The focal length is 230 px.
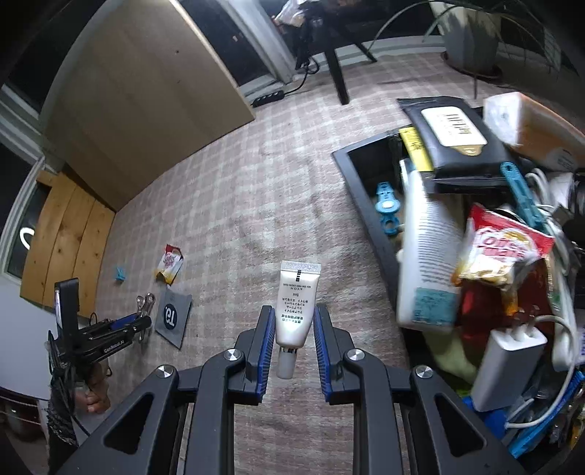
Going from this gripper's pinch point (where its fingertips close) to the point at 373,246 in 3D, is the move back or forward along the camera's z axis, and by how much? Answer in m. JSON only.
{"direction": "forward", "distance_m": 0.027}

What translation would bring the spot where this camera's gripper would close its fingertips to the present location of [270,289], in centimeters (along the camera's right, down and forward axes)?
(-2.5, 0.3, 9.5)

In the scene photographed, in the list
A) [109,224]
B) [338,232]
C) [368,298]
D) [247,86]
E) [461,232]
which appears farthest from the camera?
[109,224]

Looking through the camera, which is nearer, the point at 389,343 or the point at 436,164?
the point at 436,164

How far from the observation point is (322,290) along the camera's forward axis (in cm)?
20.1

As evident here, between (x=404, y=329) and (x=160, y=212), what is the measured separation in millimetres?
442

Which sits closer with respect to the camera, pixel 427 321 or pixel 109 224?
pixel 427 321

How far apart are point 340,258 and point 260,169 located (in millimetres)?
175

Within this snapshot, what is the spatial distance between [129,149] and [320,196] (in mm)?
467

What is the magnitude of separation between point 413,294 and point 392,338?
0.069 meters

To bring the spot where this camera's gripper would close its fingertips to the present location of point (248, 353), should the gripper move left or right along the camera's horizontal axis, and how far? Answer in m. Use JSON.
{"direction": "left", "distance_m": 0.019}

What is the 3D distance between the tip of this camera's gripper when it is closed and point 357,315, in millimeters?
76

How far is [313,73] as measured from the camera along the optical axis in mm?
361

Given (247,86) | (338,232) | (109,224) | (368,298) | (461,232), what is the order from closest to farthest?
(461,232) → (368,298) → (338,232) → (247,86) → (109,224)

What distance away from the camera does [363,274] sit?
191mm

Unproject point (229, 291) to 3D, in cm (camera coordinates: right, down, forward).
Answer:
(-7.3, 4.7, 24.6)

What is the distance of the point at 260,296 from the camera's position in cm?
22.6

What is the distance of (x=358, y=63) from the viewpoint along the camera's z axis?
12.72 inches

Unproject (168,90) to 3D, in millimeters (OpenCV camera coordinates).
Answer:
(-230, -294, 289)

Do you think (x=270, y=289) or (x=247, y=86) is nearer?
(x=270, y=289)

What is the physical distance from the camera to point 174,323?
260 millimetres

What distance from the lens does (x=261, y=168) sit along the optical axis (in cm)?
29.8

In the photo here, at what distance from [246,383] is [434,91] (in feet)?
1.314

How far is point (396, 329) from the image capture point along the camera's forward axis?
16.3 centimetres

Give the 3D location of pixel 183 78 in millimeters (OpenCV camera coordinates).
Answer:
(-194, -303, 277)

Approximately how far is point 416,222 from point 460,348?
88mm

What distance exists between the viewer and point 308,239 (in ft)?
0.743
